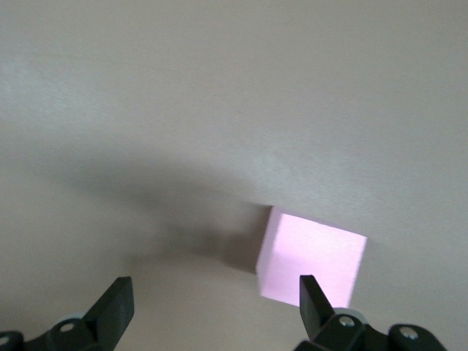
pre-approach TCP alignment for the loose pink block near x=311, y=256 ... Right by 63 millimetres and up by 1 millimetre.
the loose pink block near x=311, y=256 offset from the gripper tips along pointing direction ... 31 millimetres.
